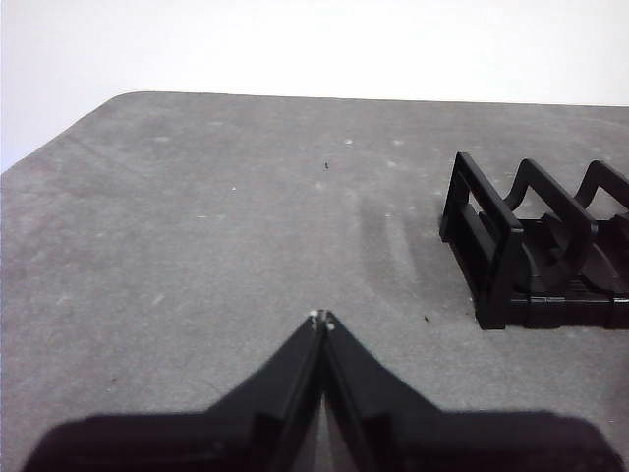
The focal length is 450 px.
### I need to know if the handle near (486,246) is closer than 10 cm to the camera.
no

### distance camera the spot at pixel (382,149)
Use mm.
565 mm

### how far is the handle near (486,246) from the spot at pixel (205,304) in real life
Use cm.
19.9 cm

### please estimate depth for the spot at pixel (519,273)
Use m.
0.315 m

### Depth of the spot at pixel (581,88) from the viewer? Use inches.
28.8 in

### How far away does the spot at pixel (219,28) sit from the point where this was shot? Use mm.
690 mm

